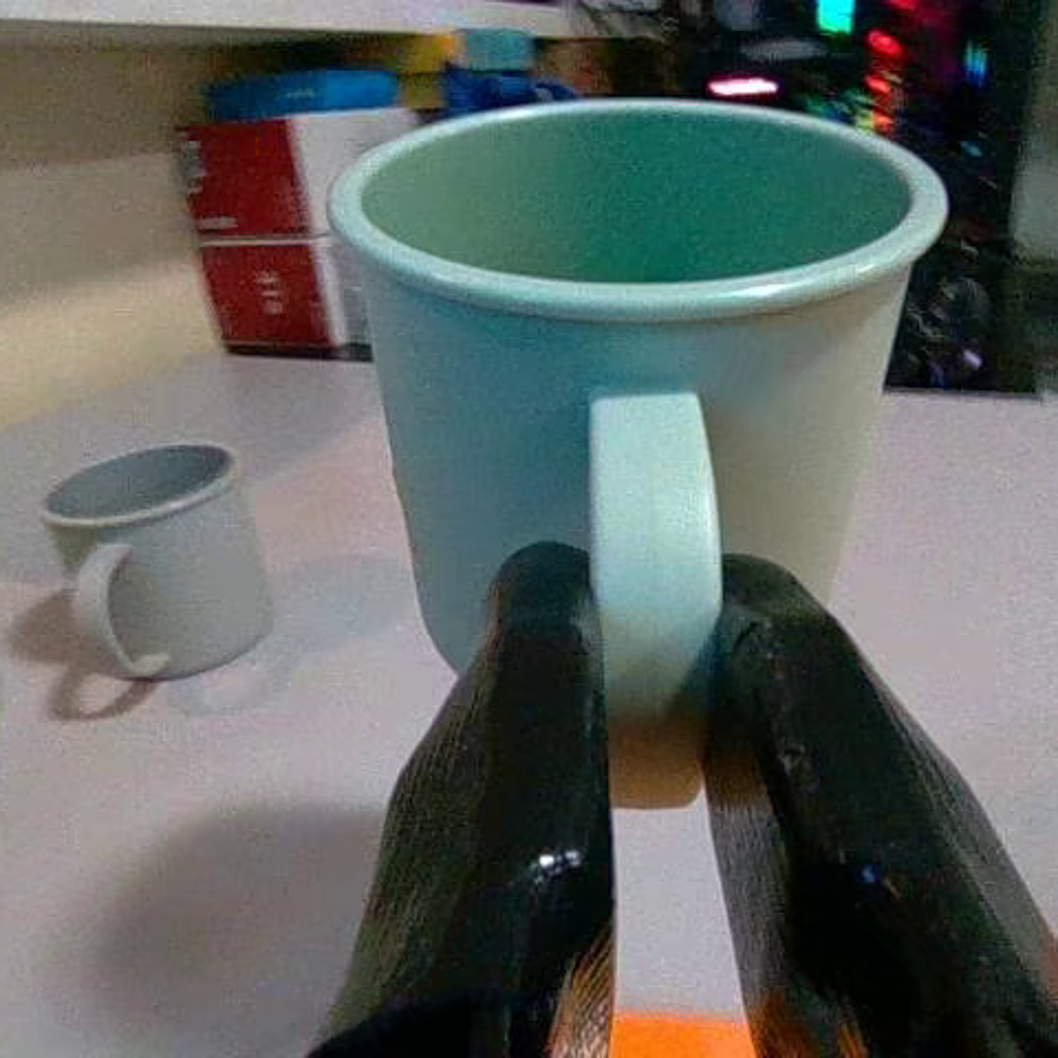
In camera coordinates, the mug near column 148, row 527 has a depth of 33.5 cm.
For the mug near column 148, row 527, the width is 7.7 cm.
